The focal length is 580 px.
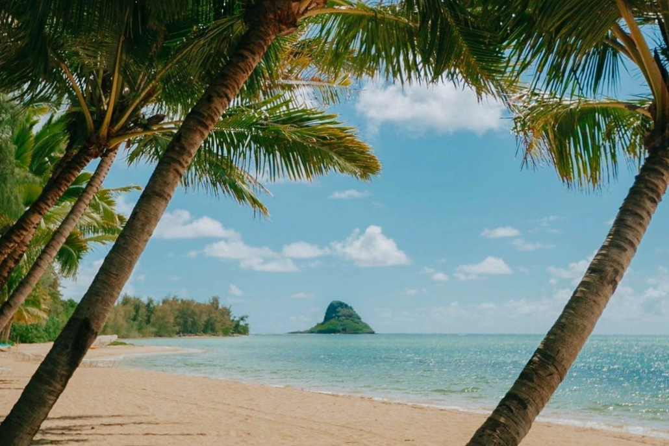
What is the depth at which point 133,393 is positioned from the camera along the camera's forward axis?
12586mm

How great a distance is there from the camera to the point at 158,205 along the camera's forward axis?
3557 mm

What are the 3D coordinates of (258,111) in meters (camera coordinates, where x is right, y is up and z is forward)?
(-0.94, 1.38, 7.26)

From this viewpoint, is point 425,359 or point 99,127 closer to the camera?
point 99,127

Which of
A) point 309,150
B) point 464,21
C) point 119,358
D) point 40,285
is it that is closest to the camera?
point 464,21

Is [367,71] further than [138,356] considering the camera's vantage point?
No

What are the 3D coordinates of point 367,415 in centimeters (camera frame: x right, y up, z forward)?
(62, -363, 1101)

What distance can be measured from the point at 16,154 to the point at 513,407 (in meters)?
11.1

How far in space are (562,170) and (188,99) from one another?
13.5 feet

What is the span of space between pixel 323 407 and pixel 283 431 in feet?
12.1

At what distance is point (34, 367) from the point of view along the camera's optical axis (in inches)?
734

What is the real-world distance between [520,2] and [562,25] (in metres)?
0.30

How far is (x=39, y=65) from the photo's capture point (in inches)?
214

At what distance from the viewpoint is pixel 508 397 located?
2.73 meters

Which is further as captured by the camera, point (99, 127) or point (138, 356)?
point (138, 356)

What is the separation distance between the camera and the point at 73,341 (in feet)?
10.6

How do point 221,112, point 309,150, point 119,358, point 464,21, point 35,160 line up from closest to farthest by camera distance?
1. point 221,112
2. point 464,21
3. point 309,150
4. point 35,160
5. point 119,358

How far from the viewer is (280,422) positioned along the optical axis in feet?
30.6

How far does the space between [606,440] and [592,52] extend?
300 inches

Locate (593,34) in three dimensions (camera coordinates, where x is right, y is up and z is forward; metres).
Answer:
(1.50, 1.09, 3.38)

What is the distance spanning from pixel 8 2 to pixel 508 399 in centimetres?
470

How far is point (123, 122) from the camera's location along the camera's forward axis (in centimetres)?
685

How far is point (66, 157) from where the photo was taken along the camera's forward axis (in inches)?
284
